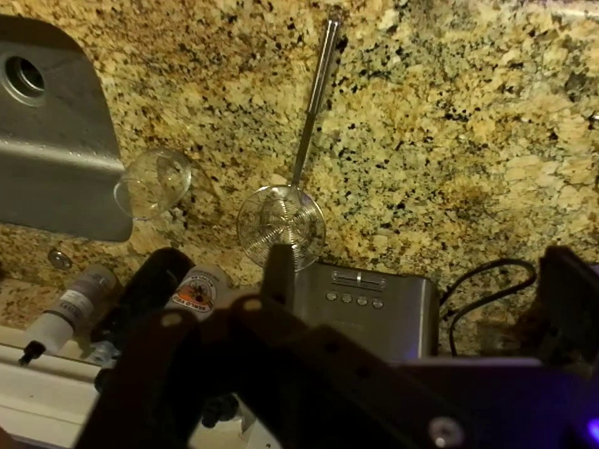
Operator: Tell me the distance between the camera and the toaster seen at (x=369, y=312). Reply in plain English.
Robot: About 66.7 cm.
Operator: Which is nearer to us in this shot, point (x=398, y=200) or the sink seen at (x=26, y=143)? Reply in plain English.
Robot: Point (x=398, y=200) sits closer.
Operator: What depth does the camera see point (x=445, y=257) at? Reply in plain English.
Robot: It's roughly 70.8 cm from the lens.
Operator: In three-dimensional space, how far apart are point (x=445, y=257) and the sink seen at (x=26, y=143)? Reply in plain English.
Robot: Roughly 98.8 cm.
